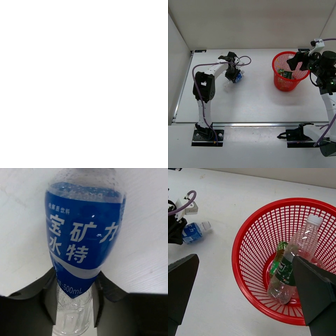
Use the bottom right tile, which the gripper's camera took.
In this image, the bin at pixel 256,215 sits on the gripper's right.
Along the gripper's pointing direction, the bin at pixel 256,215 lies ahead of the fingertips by 7 inches.
